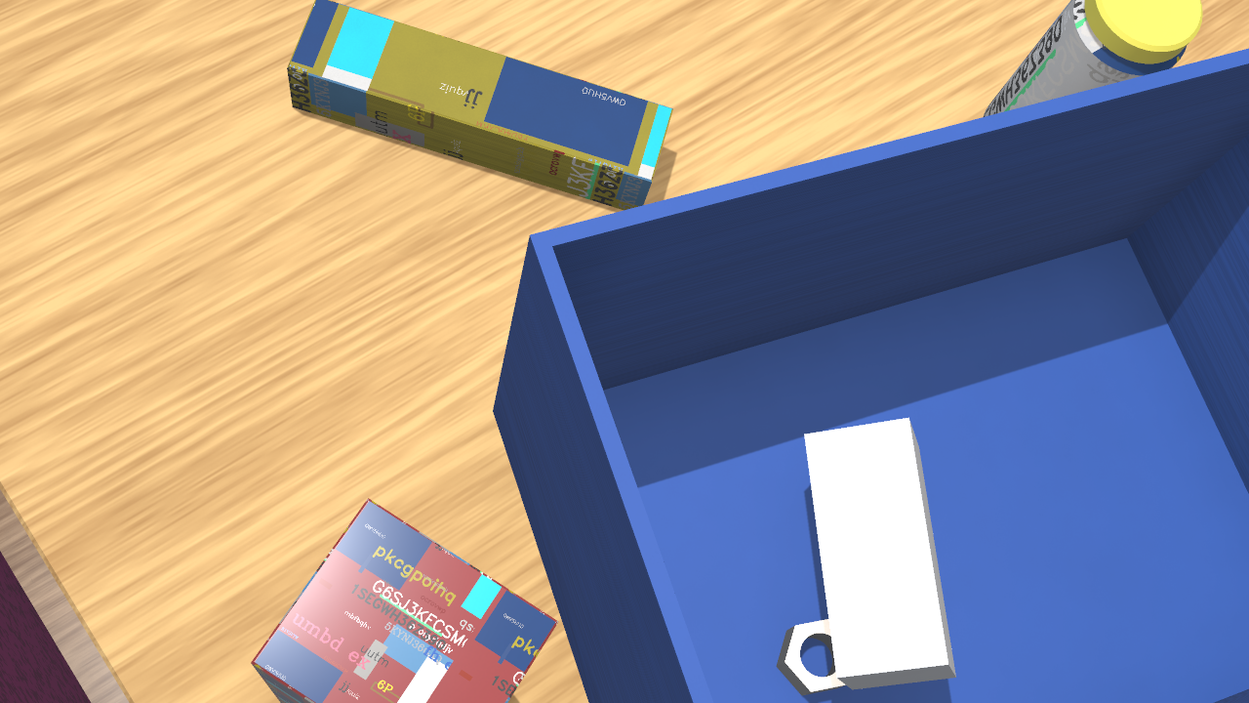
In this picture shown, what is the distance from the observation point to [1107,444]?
2.522 ft

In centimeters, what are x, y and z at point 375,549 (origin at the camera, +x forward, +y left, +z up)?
(48.0, 8.3, -6.6)

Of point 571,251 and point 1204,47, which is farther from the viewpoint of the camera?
point 1204,47

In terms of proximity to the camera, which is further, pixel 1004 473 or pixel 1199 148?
pixel 1004 473

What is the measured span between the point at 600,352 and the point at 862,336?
0.554ft

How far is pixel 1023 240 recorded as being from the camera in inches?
29.17

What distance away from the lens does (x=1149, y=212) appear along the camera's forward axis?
77.5cm

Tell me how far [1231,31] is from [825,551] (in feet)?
1.494

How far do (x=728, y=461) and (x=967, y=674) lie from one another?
0.159 meters

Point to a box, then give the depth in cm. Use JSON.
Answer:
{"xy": [476, 105], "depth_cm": 73.6}

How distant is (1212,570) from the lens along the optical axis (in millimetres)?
754

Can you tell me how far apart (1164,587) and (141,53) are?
607mm

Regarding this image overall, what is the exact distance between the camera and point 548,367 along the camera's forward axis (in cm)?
55.6

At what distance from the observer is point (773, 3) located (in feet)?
2.736

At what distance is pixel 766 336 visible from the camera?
29.39 inches

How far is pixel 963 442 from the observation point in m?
0.757

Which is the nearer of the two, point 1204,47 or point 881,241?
point 881,241

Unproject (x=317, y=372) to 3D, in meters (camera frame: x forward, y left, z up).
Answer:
(0.721, 0.154, -0.011)
